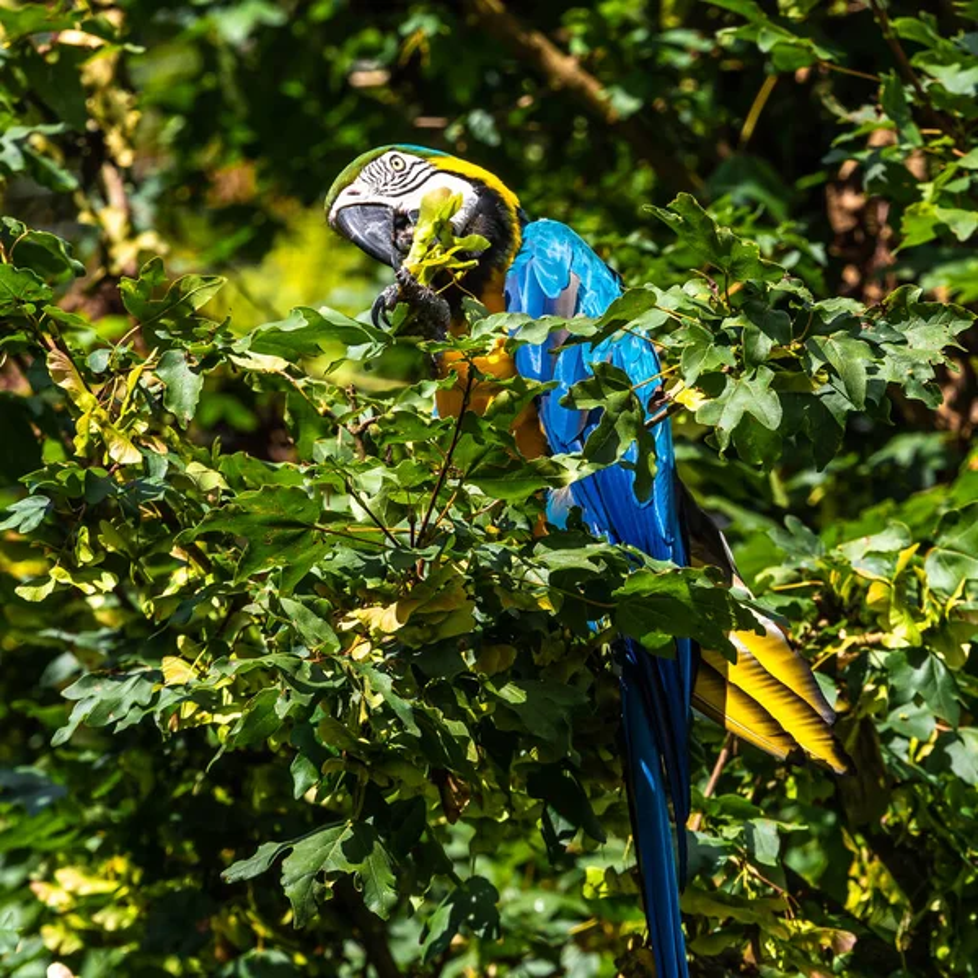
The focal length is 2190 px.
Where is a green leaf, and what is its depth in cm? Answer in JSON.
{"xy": [325, 866], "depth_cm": 134.5}
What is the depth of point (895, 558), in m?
1.59
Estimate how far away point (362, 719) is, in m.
1.34
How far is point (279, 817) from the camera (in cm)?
167.5
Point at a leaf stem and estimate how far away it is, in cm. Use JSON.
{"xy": [447, 457], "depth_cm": 134.8}
